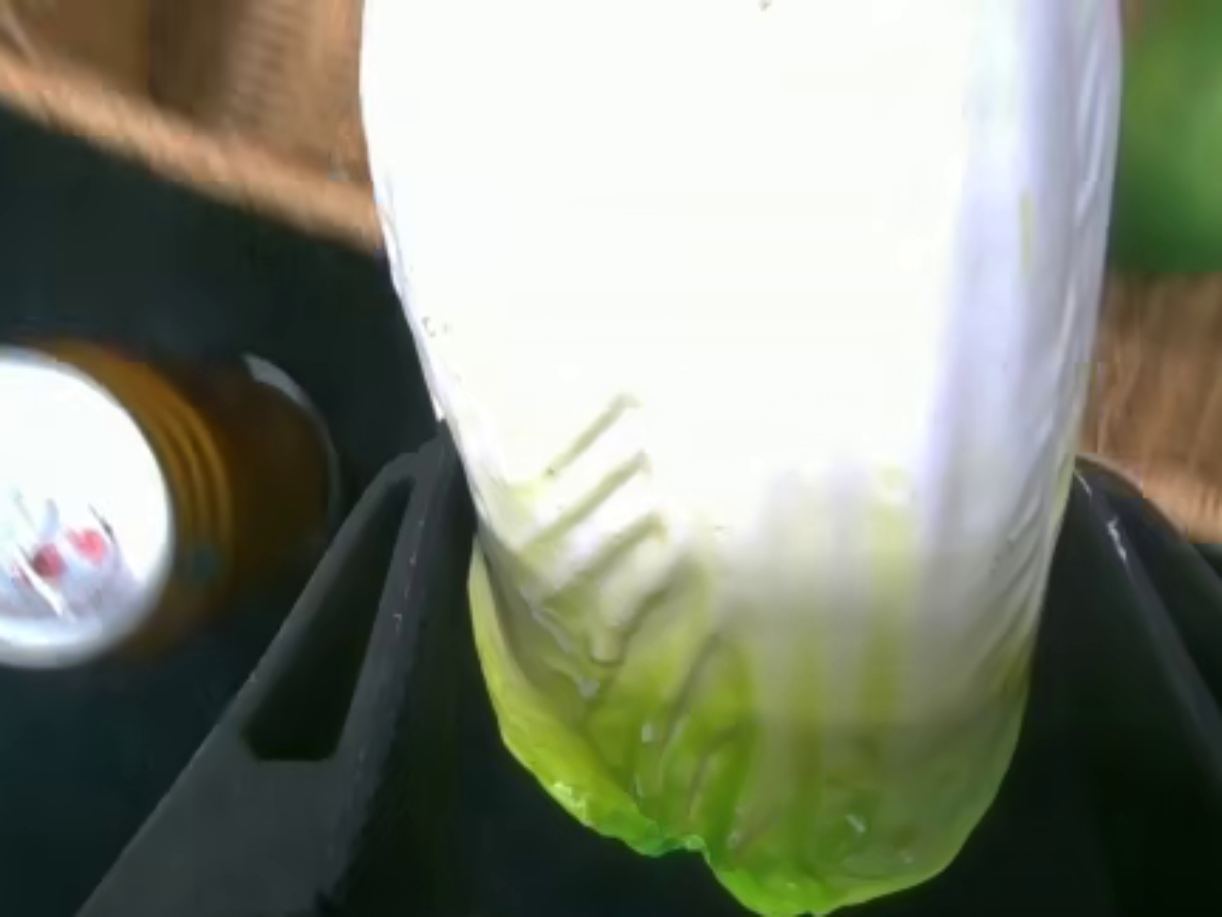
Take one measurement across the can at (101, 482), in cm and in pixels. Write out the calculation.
Physical size: about 6.1 cm
Edge pixels: (101, 346), (101, 652)
Size in pixels = 652 - 346 = 306 px
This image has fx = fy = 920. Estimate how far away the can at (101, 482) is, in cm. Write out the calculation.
Depth = focal length * physical size / size in pixels = 920 * 6.1 / 306 = 18.3 cm
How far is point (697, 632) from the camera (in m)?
0.096
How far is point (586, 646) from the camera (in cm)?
10.2
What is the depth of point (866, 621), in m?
0.093
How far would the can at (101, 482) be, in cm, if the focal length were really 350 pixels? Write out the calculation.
Depth = focal length * physical size / size in pixels = 350 * 6.1 / 306 = 7.0 cm
